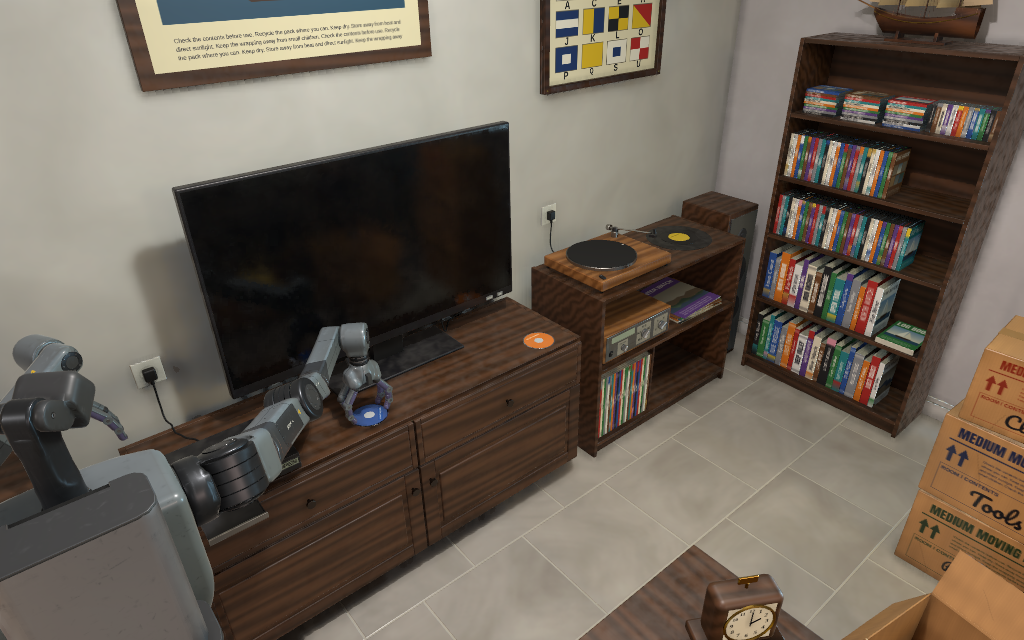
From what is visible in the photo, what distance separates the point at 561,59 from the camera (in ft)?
8.419

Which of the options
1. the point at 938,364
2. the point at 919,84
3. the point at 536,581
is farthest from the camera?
the point at 938,364

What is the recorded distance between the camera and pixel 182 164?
184.9 centimetres

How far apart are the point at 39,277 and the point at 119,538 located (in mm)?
1220

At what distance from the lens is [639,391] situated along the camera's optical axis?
2.964 metres

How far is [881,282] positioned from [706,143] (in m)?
1.118

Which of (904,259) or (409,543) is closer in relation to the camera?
(409,543)

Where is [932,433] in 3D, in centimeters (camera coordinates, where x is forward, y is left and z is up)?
(298.2, -192.1, -51.8)

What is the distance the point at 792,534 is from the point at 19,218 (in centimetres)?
268.5

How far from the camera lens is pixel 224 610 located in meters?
1.853

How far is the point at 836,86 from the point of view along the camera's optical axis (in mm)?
2919

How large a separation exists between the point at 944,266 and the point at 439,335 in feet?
7.026

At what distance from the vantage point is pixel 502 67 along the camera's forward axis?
2418 mm

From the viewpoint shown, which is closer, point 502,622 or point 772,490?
point 502,622

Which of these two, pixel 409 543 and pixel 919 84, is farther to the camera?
pixel 919 84

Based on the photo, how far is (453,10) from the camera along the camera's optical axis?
7.238 feet

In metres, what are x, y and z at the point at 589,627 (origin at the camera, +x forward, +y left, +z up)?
(2.160, -0.256, -1.017)

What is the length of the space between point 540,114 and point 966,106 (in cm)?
156.3

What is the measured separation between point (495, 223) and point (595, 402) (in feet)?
2.898

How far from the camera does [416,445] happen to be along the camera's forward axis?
2.111 metres

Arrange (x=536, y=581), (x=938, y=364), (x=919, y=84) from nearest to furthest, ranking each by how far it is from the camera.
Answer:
(x=536, y=581)
(x=919, y=84)
(x=938, y=364)

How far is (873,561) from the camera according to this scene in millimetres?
2371

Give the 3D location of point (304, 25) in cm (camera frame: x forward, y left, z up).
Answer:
(189.9, 60.4, 85.7)
